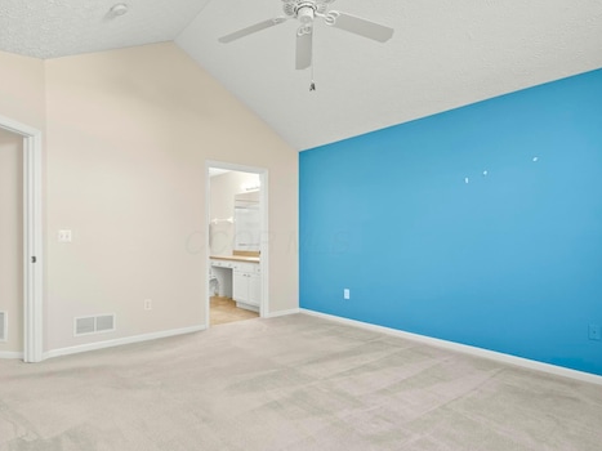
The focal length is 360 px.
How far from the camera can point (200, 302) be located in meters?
4.30

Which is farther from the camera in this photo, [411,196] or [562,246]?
[411,196]

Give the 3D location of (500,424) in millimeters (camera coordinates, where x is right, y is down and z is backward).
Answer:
(1232, 1248, -2300)

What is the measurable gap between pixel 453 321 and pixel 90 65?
4586 mm

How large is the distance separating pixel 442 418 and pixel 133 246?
129 inches

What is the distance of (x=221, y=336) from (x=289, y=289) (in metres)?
1.61

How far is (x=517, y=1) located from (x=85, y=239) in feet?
13.5

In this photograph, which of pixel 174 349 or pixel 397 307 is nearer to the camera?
pixel 174 349

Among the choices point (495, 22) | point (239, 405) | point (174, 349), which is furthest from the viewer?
point (174, 349)

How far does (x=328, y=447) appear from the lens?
1932mm

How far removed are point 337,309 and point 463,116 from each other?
2823 mm

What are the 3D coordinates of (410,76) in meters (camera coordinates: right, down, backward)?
(1.03, -1.43, -3.63)

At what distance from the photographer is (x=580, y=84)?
3.24 metres

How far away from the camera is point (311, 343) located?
3.92 m

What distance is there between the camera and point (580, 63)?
313 cm

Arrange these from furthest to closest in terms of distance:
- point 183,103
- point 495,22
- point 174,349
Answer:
point 183,103 → point 174,349 → point 495,22

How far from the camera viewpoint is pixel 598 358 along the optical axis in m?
3.06

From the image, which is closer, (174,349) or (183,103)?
(174,349)

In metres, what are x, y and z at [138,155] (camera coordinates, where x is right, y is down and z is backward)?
(-1.81, -0.78, -3.83)

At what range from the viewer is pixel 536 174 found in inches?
135

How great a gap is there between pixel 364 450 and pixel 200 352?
6.74 ft

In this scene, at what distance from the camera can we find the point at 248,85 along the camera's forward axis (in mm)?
4482

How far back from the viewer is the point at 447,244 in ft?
13.0
